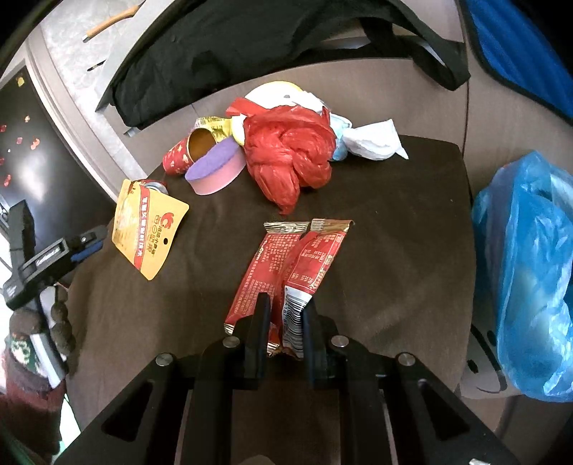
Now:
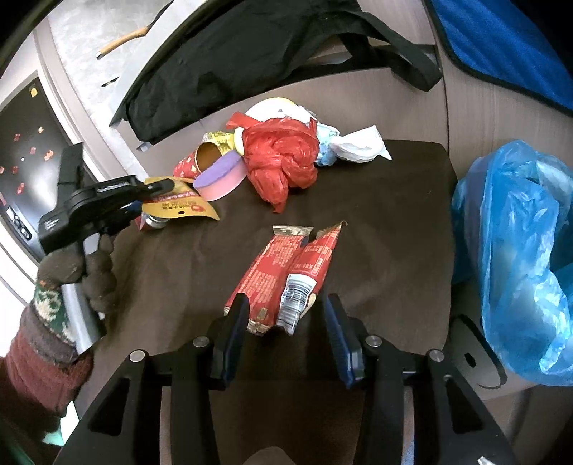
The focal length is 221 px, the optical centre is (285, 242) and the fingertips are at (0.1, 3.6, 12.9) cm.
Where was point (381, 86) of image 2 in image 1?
[400, 78]
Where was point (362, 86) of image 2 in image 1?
[380, 75]
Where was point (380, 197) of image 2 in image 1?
[399, 203]
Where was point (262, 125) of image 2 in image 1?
[268, 113]
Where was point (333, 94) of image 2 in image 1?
[347, 82]
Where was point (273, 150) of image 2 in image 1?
[282, 144]
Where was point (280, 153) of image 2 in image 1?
[291, 148]
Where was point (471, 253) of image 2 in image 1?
[491, 273]
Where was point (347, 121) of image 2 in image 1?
[360, 111]
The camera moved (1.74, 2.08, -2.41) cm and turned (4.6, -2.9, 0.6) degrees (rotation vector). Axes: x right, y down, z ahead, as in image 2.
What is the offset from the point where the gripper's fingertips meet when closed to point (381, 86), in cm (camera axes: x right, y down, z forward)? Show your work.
Match in image 1: (400, 78)
Lens distortion: too large to triangulate
Estimated depth ≈ 19.7 cm
Right of the camera ≈ 11.5 cm
Down from the camera ≈ -18.8 cm
From the fingertips = (right, down, depth) − fingertips = (11.5, -18.8, 19.7) − (0.1, 3.6, 12.9) = (11.4, -22.4, 6.8) cm
Between the fingers? no
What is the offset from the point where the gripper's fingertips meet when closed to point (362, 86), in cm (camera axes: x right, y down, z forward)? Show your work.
Match in image 1: (380, 75)
Lens distortion: too large to triangulate
Estimated depth ≈ 20.9 cm
Right of the camera ≈ 9.5 cm
Down from the camera ≈ -19.4 cm
From the fingertips = (right, down, depth) − fingertips = (9.5, -19.4, 20.9) − (0.1, 3.6, 12.9) = (9.4, -23.0, 8.0) cm
Between the fingers? no
